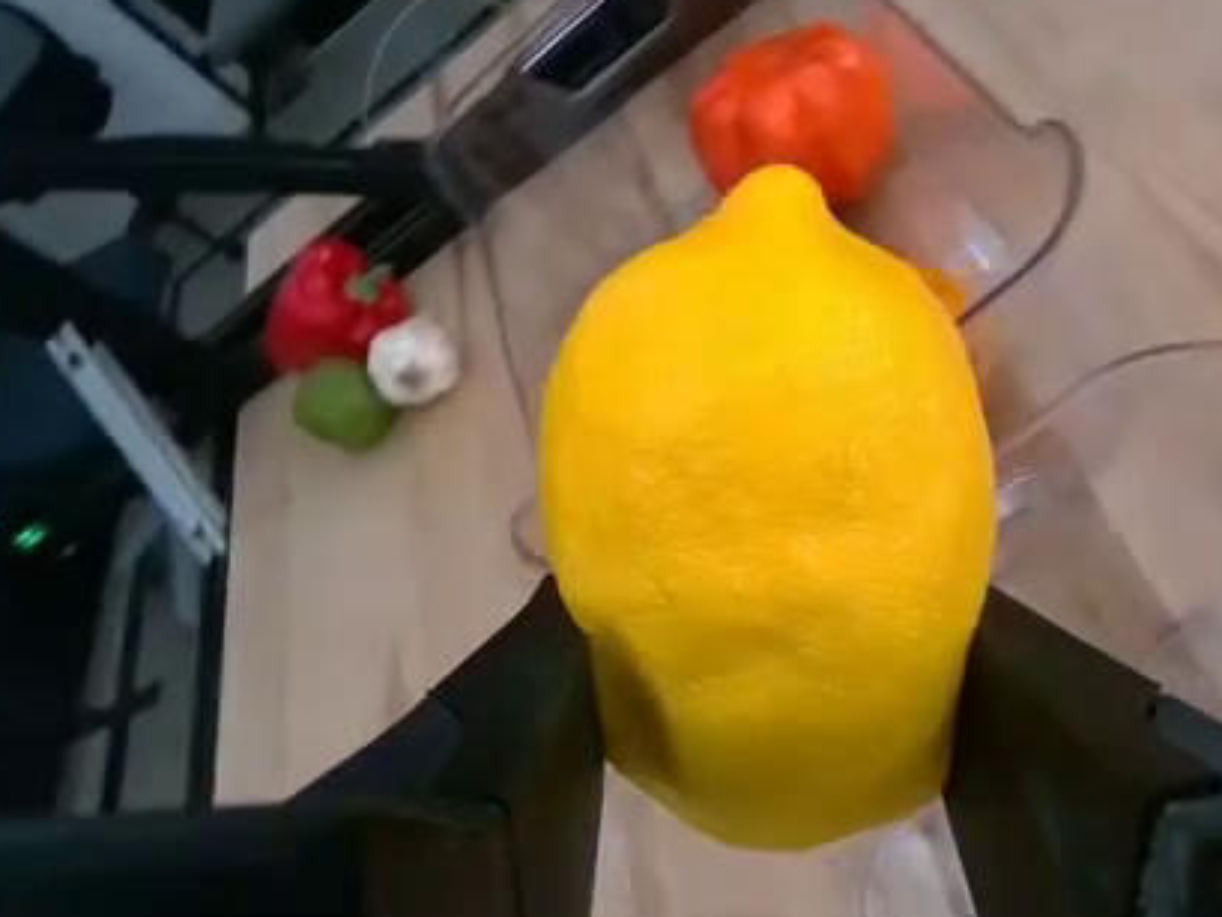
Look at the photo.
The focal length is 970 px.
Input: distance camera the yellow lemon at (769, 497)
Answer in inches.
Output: Roughly 3.2 in.
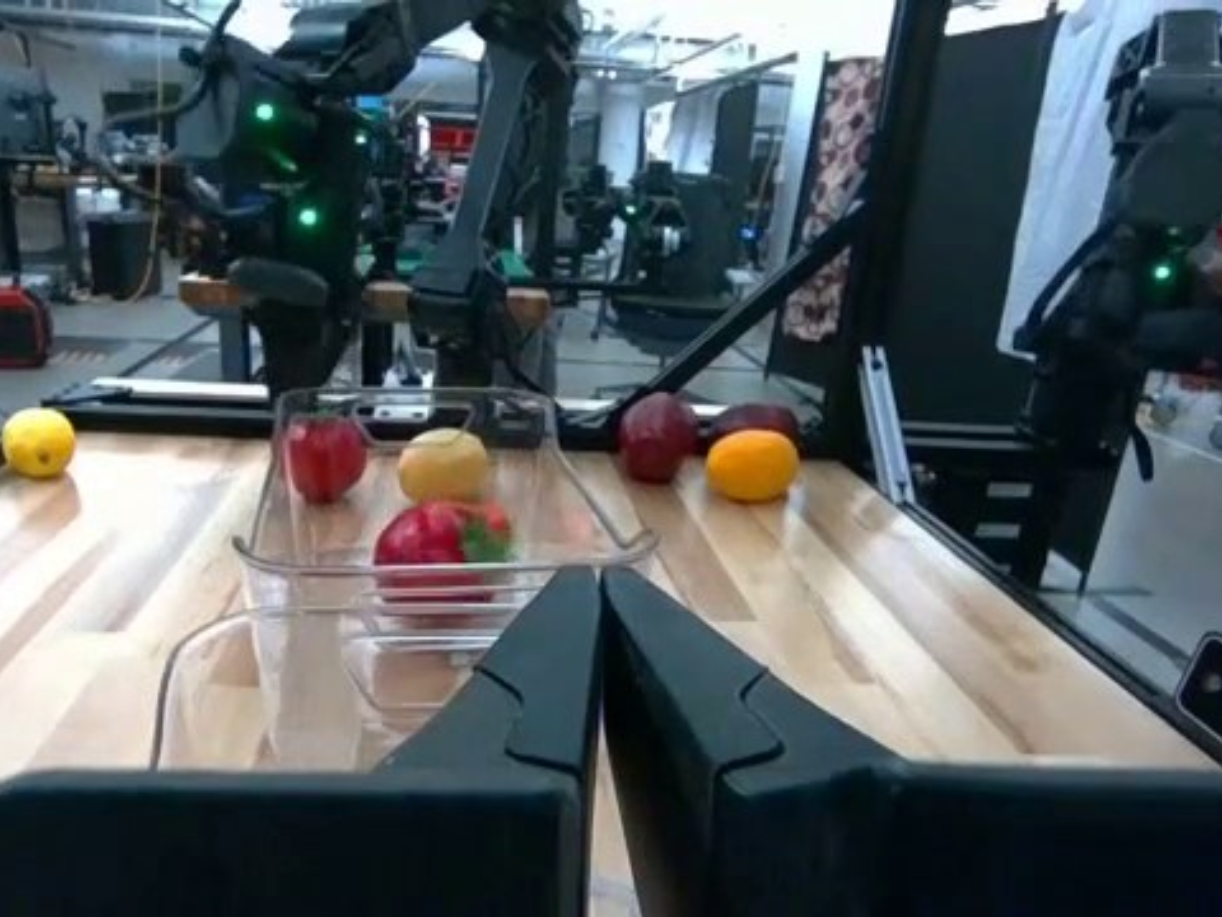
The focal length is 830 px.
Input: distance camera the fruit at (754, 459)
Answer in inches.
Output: Roughly 25.9 in.
